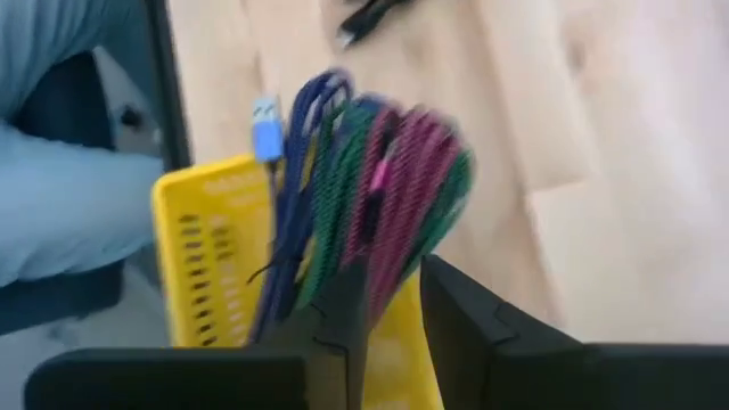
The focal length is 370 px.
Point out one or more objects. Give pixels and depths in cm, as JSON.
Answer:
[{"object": "yellow basket", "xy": [216, 251], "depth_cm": 20.9}]

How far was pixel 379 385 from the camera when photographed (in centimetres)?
20.5

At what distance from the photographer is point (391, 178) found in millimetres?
133

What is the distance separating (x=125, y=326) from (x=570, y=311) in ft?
3.71

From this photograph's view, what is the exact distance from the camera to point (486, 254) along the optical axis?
0.21m

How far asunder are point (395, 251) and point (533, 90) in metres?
0.15

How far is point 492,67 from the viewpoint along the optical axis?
22.3cm

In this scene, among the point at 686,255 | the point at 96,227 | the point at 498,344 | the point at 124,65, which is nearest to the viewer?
the point at 498,344

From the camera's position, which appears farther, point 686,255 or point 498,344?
point 686,255

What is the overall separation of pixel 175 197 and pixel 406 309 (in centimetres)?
13.4

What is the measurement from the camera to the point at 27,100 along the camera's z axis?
61.0 centimetres

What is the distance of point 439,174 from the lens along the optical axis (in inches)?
5.19

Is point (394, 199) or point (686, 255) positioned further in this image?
point (686, 255)

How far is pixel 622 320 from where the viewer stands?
0.658ft

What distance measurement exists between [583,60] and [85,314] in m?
0.75

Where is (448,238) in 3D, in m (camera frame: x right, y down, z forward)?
(0.051, 0.018, 0.216)

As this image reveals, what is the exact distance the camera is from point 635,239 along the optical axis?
204 millimetres

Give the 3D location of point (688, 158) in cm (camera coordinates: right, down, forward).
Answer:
(18.3, -2.8, 20.5)
